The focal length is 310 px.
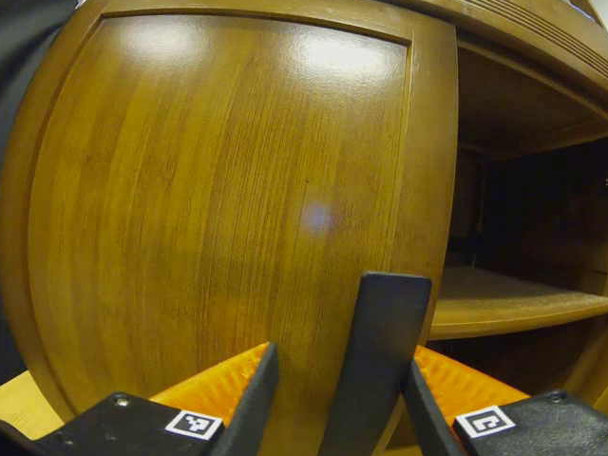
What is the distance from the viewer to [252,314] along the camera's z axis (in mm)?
138

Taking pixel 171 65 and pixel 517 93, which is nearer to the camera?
pixel 171 65

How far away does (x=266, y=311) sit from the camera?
0.139 m

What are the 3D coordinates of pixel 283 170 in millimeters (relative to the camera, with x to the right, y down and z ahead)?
(-10, -31, 143)

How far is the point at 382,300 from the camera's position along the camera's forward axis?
4.97 inches

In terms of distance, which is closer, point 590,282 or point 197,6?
point 197,6

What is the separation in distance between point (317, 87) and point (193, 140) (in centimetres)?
7.1

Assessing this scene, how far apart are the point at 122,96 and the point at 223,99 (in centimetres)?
6.8

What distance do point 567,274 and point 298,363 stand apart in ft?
1.176

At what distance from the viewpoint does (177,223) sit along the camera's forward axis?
0.437ft

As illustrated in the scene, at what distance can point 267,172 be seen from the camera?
143 millimetres

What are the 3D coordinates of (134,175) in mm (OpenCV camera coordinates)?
(-85, -27, 132)

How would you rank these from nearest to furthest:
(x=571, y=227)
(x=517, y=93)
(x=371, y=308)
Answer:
(x=371, y=308) → (x=517, y=93) → (x=571, y=227)

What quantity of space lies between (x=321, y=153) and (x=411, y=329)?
0.342 ft

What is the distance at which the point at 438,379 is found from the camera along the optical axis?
10.2 cm

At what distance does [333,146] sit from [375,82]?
4.9 centimetres

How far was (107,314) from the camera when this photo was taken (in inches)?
5.32

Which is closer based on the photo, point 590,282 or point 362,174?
point 362,174

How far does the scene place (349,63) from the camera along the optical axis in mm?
140

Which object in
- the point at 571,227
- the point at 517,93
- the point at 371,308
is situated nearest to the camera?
the point at 371,308

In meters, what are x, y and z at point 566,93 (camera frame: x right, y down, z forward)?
(0.224, -0.125, 0.162)

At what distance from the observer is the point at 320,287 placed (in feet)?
0.462

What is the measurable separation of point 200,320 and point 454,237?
1.555 ft
